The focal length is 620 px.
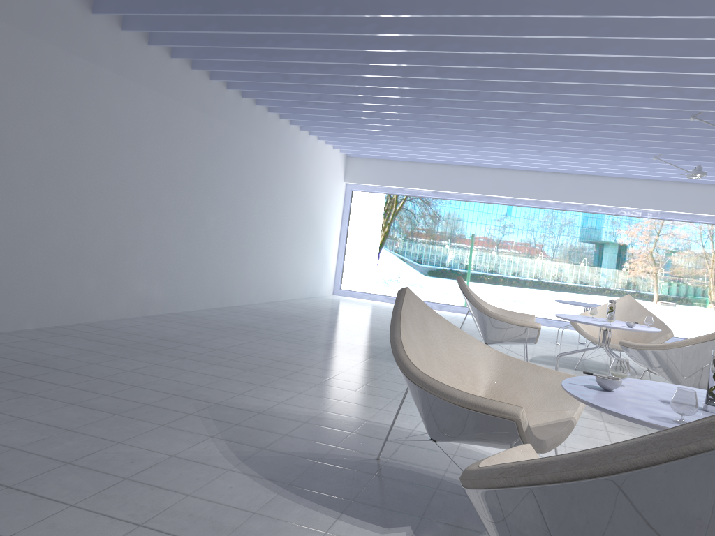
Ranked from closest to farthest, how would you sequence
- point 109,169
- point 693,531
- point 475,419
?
point 693,531 → point 475,419 → point 109,169

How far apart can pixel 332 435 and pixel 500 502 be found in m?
2.00

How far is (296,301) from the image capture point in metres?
9.13

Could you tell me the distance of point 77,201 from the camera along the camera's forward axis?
4.92m

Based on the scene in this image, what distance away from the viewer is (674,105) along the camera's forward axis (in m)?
5.50

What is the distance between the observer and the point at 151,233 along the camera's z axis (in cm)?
587

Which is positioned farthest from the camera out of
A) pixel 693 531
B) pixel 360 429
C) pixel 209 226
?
pixel 209 226

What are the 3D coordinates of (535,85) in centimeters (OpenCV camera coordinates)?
(159, -162, 551)

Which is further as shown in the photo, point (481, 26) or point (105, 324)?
point (105, 324)

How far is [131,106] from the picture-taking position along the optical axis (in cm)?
538

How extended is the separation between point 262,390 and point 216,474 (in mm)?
1333

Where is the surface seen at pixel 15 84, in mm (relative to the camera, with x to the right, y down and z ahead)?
(-2338, -1259, 4236)

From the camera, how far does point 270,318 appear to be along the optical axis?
6848mm

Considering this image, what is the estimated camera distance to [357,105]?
23.3 feet

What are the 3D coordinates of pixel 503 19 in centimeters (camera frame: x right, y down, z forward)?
(99, -169, 423)

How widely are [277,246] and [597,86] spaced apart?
4.72 meters

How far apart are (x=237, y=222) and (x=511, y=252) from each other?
6.14m

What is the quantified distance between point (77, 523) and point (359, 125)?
274 inches

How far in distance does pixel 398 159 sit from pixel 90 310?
255 inches

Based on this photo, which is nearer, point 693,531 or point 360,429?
point 693,531

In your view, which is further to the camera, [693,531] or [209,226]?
[209,226]

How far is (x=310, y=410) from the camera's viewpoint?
3.34 meters

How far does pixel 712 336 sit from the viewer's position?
393 cm
